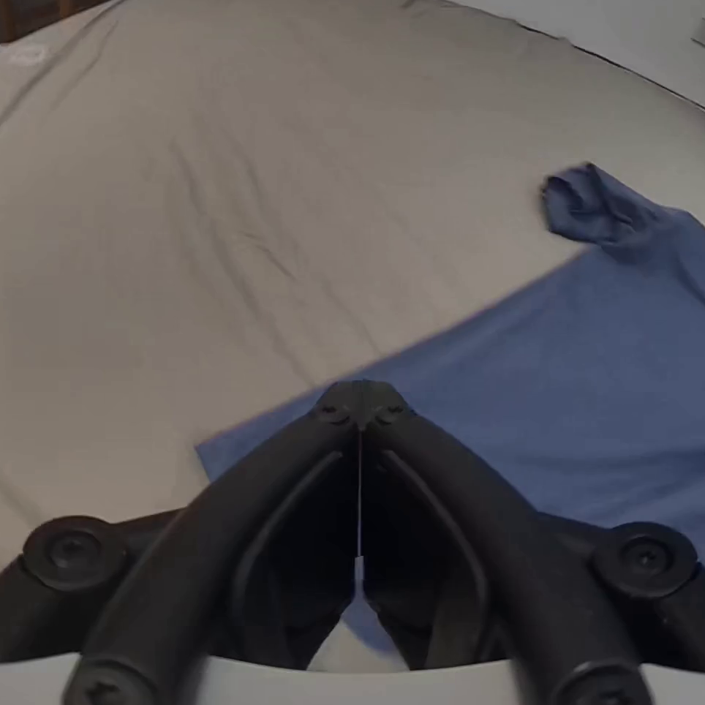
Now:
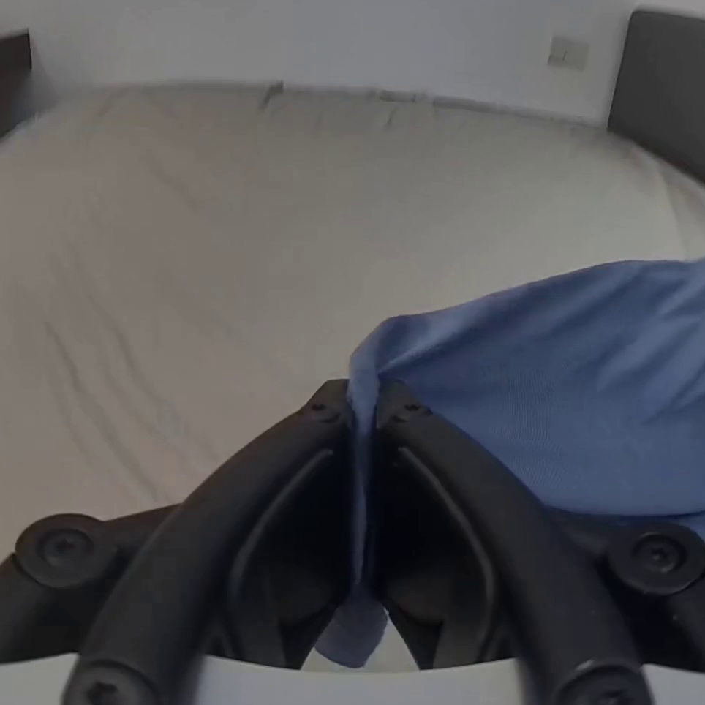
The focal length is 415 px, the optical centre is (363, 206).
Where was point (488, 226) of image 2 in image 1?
[619, 172]
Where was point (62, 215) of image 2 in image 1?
[194, 59]
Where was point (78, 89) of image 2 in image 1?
out of view
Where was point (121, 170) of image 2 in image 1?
[259, 33]
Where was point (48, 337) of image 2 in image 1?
[165, 161]
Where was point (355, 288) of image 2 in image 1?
[491, 187]
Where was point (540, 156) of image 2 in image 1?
[670, 128]
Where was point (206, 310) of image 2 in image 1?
[340, 168]
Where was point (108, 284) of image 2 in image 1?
[239, 125]
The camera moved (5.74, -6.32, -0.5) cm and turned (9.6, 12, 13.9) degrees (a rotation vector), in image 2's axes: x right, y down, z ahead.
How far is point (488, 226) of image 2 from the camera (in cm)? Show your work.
In image 1: (619, 172)
Lens distortion: too large to triangulate
Depth by eye ≈ 64.5 cm
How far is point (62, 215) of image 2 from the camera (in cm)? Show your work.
In image 1: (194, 59)
Lens distortion: too large to triangulate
Depth by eye ≈ 53.7 cm
